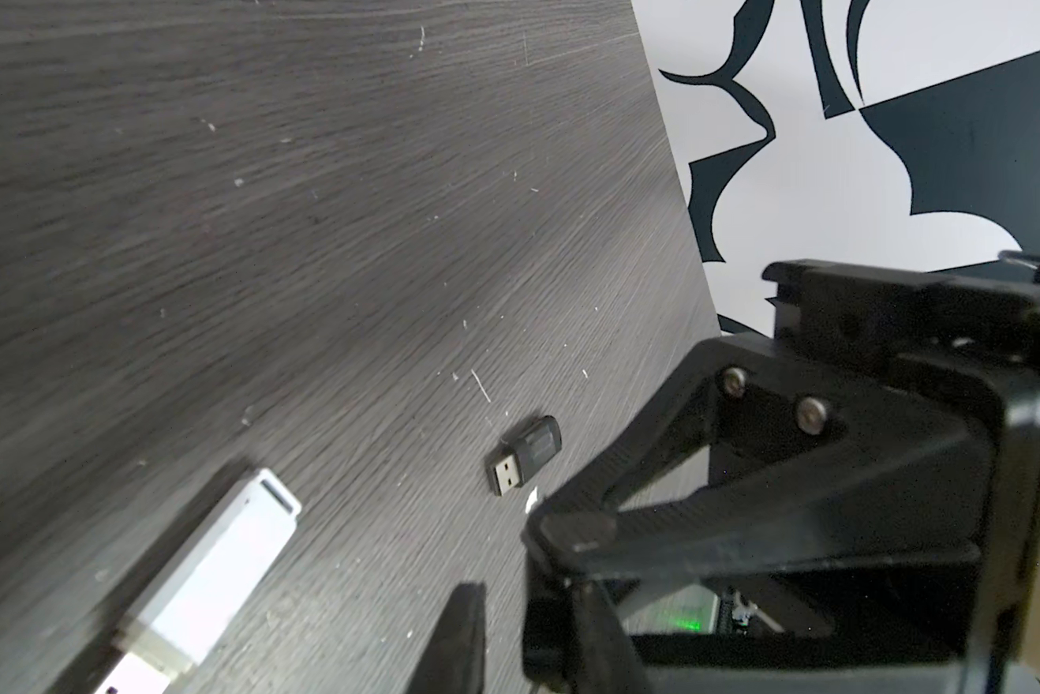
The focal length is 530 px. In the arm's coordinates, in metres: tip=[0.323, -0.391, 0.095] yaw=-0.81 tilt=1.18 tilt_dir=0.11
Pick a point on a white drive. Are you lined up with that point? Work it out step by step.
White drive: at (205, 598)
Where the gripper would land, going straight down: (518, 615)
Gap right in the image: about -0.021 m
Gap up in the image: about 0.001 m
Image right, in the arm's axes = (cos(yaw), sin(yaw)) = (cos(-0.81), sin(-0.81)) = (0.689, -0.724)
Image up, in the arm's axes = (-sin(yaw), cos(yaw)) = (0.724, 0.689)
Move = gap right * image right + gap up * image up = -0.021 * (0.689, -0.724) + 0.001 * (0.724, 0.689) = (-0.014, 0.016) m
Goal = tip + move = (0.323, -0.391) + (-0.014, 0.016) = (0.309, -0.375) m
Length of the move = sqrt((-0.014)^2 + 0.016^2) = 0.021 m
Lined up (within 0.02 m)? 0.021 >= 0.02, so no
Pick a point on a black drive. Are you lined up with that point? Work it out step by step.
Black drive: at (524, 455)
Where the gripper would land, going straight down: (518, 615)
Gap right in the image: about 0.107 m
Gap up in the image: about 0.042 m
Image right, in the arm's axes = (cos(yaw), sin(yaw)) = (cos(-0.81), sin(-0.81)) = (0.689, -0.724)
Image up, in the arm's axes = (-sin(yaw), cos(yaw)) = (0.724, 0.689)
Move = gap right * image right + gap up * image up = 0.107 * (0.689, -0.724) + 0.042 * (0.724, 0.689) = (0.104, -0.049) m
Goal = tip + move = (0.323, -0.391) + (0.104, -0.049) = (0.427, -0.440) m
Length of the move = sqrt(0.104^2 + (-0.049)^2) = 0.115 m
Lined up (within 0.02 m)? 0.115 >= 0.02, so no
